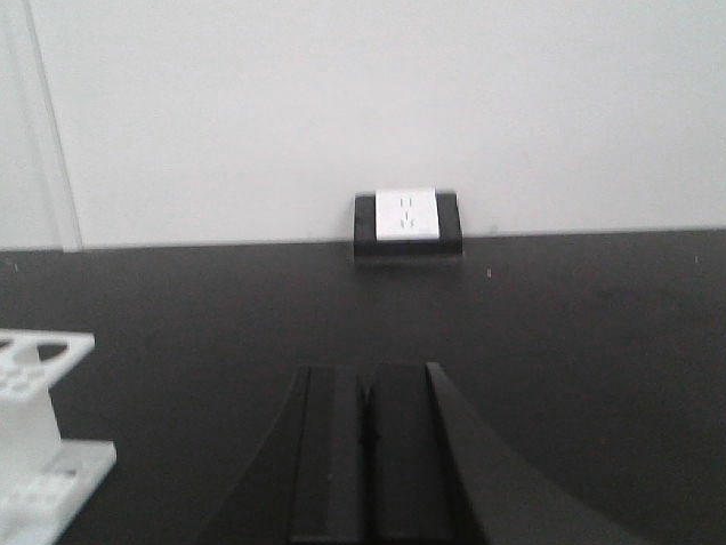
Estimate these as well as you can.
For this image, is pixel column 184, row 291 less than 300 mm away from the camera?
No.
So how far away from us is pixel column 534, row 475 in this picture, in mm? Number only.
80
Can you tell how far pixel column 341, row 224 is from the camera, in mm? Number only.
835
